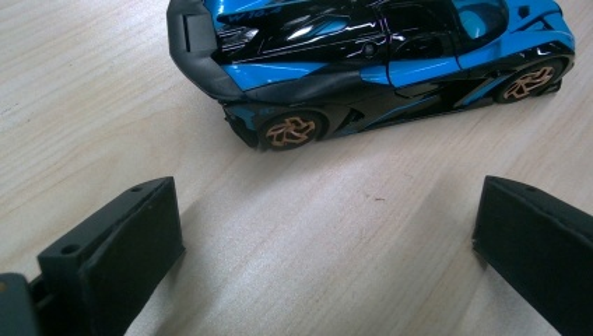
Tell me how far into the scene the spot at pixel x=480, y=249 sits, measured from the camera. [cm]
9.3 centimeters.
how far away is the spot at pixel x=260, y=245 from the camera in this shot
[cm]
9.6 centimeters.
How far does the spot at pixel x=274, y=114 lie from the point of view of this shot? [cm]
9.2 centimeters.
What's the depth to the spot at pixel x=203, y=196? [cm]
10.3 centimeters.
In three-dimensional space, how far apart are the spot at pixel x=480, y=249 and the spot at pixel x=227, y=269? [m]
0.078 meters.
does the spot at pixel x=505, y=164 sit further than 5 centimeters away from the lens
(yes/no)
Yes.
